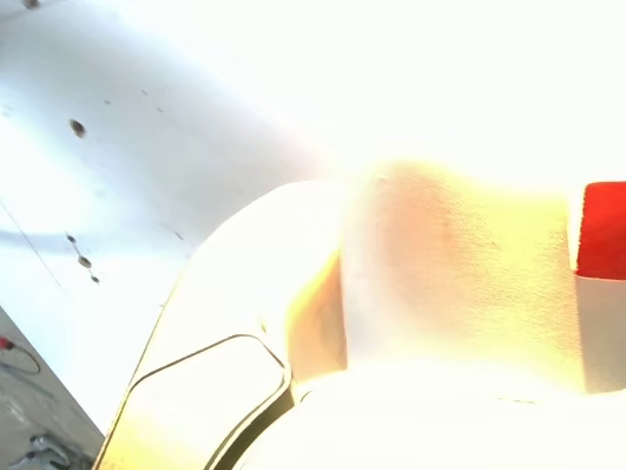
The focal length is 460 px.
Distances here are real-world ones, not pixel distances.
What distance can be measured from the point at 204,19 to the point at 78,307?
11.27 inches

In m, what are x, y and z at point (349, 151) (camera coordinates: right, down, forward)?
(0.017, -0.039, 0.213)

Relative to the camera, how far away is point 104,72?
241 mm

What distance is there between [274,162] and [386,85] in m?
0.071

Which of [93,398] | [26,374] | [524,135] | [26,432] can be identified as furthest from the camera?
[26,432]

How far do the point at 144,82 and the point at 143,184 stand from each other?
0.066m

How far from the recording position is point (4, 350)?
2.487m

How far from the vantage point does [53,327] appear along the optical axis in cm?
43.2

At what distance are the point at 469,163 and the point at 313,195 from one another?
0.259 feet

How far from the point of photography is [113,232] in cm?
31.5

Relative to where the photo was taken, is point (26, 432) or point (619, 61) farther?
point (26, 432)

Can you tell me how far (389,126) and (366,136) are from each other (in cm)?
1.2

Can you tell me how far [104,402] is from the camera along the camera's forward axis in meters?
0.486

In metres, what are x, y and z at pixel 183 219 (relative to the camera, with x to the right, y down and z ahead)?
(-0.078, -0.010, 0.281)

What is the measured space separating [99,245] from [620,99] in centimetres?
31.6

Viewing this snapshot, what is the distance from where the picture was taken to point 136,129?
25.5 centimetres

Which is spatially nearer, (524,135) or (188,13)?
(524,135)

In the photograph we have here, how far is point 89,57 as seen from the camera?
0.239 m

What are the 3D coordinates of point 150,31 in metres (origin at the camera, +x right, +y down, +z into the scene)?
(-0.076, -0.095, 0.217)

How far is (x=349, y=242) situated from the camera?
0.794ft

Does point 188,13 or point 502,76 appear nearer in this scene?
point 502,76

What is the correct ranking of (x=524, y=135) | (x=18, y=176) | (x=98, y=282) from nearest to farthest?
1. (x=524, y=135)
2. (x=18, y=176)
3. (x=98, y=282)

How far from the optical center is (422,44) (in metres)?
0.174
